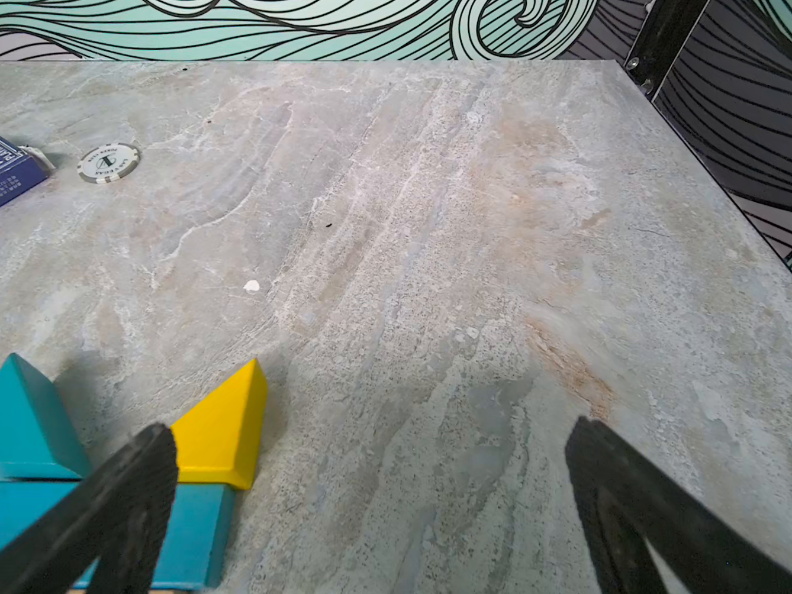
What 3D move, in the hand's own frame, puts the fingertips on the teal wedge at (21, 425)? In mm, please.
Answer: left: 127, then down: 32, then forward: 41
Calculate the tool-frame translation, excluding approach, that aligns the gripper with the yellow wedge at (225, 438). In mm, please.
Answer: left: 53, then down: 39
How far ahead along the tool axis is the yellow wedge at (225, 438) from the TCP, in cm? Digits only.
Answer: 4.1
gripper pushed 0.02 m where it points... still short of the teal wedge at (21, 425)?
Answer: Yes
